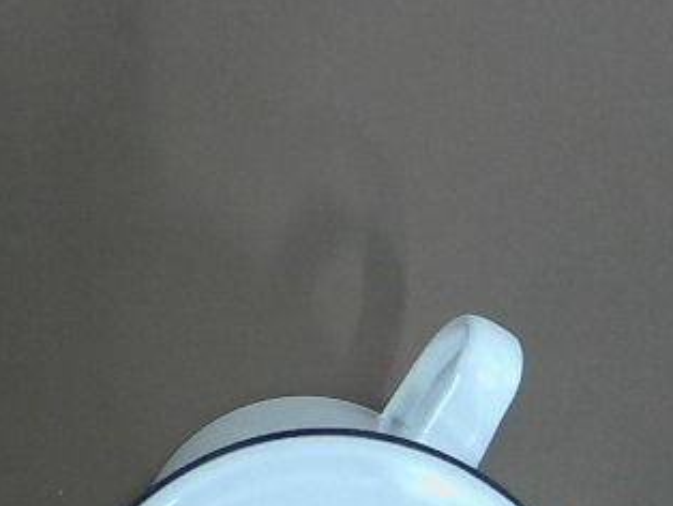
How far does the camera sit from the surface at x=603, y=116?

11.5 in.

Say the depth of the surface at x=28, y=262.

Looks like 11.0 in.

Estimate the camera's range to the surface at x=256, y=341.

11.2 in or so.

